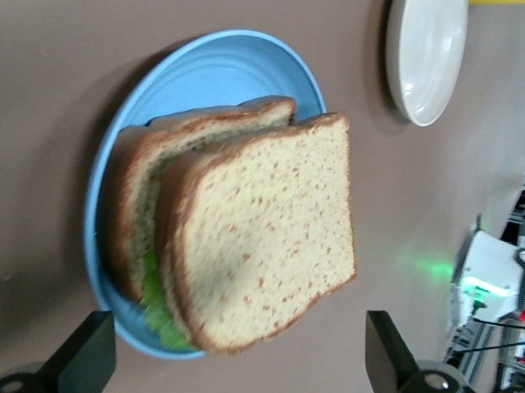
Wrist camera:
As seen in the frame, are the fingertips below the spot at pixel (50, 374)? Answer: no
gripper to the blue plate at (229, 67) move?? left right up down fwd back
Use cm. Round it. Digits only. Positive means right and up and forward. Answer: -1, 11, 11
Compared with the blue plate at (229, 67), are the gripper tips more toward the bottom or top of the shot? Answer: bottom
